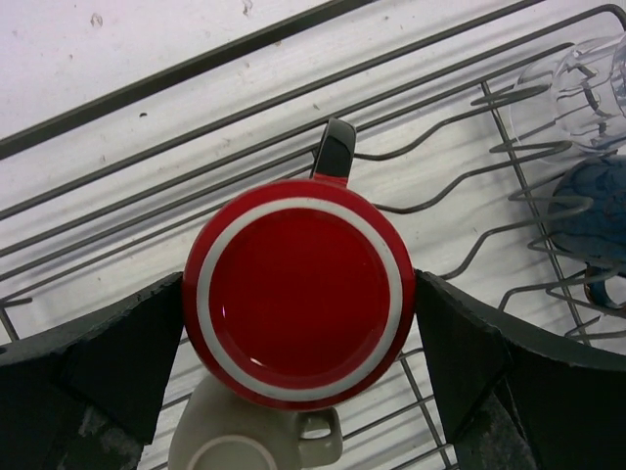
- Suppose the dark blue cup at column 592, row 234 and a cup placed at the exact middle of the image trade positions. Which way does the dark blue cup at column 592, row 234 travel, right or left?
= left
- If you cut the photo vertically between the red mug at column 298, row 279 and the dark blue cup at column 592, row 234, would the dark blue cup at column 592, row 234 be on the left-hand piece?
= no
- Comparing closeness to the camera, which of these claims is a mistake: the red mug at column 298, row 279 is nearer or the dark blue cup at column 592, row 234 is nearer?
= the dark blue cup is nearer
